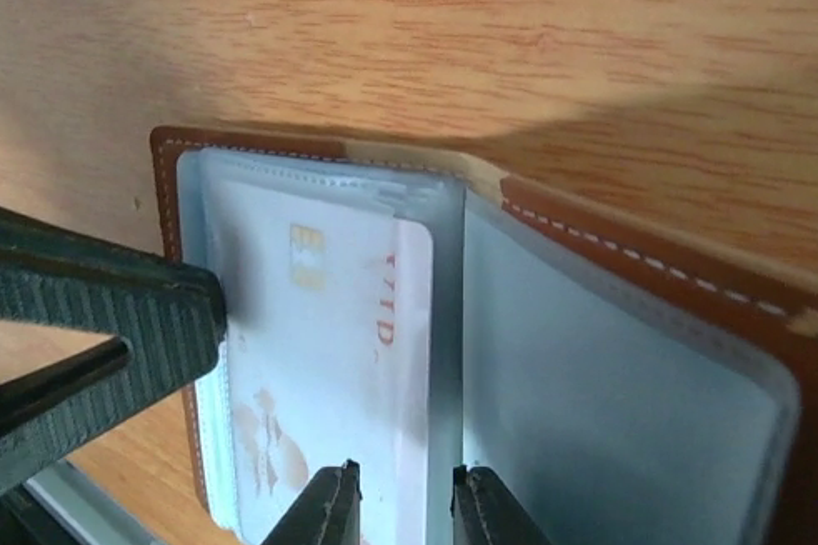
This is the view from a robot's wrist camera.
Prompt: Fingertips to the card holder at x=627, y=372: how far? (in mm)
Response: Estimated at 37 mm.

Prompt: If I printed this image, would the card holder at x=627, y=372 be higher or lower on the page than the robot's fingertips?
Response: In the image, the card holder at x=627, y=372 appears higher than the robot's fingertips.

